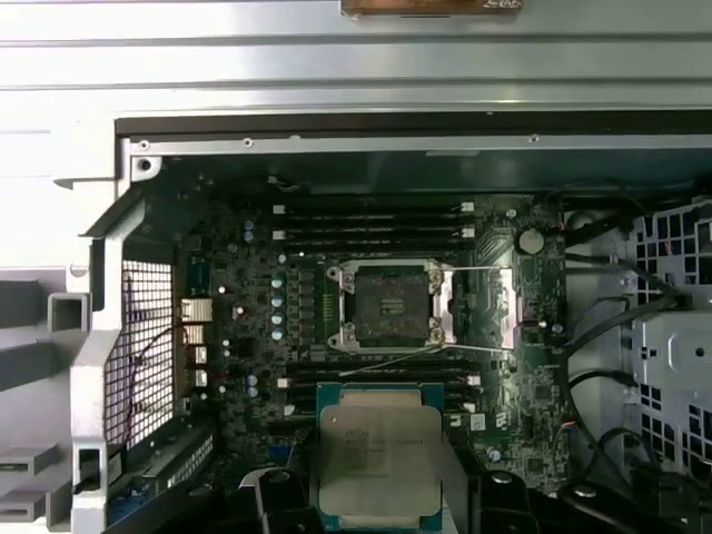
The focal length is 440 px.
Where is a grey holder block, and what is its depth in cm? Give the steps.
Pixel: (18, 461)
Opposite edges: (28, 448), (30, 477)
Size in pixels = √((30 - 28)² + (477 - 448)²) = 29 px
True size ≈ 2.3 cm
Depth = focal length × true size / size in pixels = 440 × 2.3 / 29 = 34.9 cm
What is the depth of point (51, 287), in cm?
37.4
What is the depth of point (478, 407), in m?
0.356
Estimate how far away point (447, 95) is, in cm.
38.2
